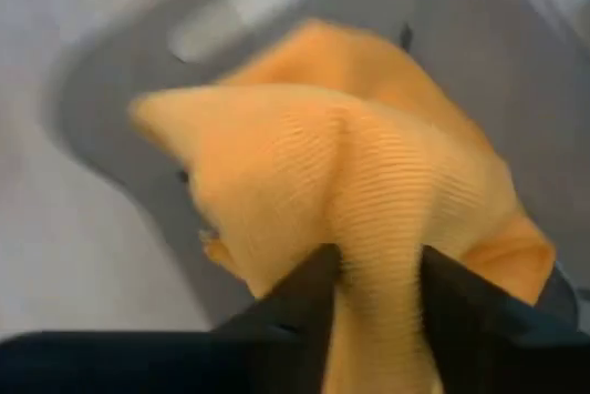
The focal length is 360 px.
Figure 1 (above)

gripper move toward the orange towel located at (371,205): 0.4 cm to the left; 2.0 cm up; 0.9 cm back
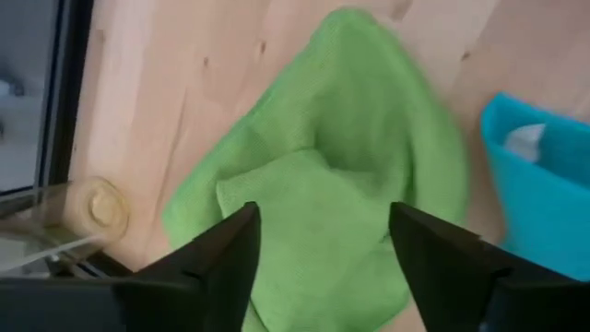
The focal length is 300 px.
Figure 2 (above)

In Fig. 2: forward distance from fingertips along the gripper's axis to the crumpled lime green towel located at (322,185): 8.1 cm
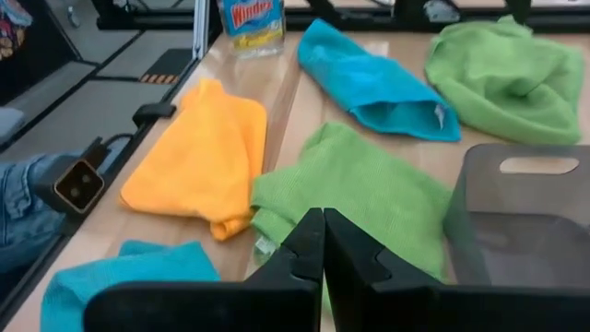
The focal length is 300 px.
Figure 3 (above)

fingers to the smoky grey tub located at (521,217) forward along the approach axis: 14.7 cm
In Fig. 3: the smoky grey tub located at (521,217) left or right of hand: Right
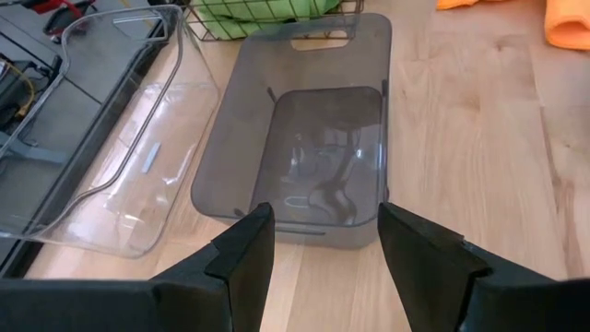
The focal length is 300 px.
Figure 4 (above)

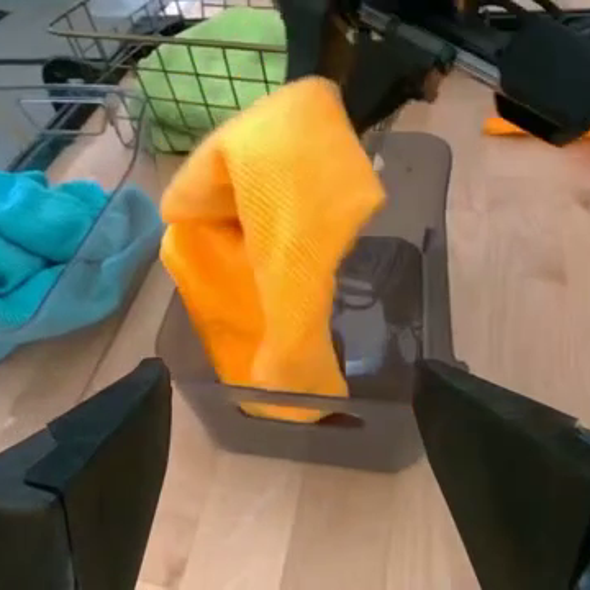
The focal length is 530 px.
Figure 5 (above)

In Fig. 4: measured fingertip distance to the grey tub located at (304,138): 21.2 cm
